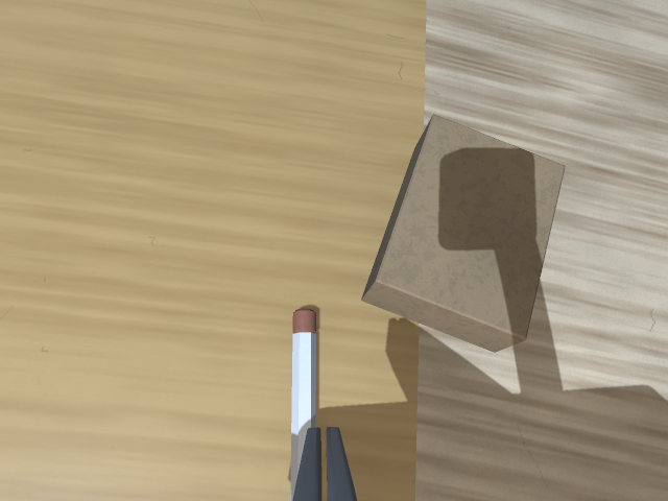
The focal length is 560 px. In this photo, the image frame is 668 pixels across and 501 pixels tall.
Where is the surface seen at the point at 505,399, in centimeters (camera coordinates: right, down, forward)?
(6.9, 6.0, 22.5)

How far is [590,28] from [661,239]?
122 millimetres

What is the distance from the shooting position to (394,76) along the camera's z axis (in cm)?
27.0

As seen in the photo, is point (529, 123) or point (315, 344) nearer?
point (315, 344)

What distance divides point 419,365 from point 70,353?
13.4 cm

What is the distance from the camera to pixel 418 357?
0.738 feet

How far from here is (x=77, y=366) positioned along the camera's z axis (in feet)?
0.674

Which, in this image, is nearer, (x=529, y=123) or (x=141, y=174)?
(x=141, y=174)

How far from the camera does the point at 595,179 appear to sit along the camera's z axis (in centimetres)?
26.7

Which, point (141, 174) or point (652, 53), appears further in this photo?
point (652, 53)

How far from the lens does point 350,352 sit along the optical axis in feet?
0.728

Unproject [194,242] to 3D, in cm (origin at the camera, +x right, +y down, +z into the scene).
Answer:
(-5.7, -0.3, 22.8)

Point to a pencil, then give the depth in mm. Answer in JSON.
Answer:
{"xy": [303, 385], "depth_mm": 206}

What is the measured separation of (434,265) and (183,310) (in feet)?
0.325

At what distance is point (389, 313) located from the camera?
0.753ft

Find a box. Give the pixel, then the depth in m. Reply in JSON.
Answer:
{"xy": [468, 236], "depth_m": 0.213}

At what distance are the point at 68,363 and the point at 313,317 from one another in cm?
9.2

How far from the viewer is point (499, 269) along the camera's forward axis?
0.691 ft

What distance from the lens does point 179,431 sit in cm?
20.3
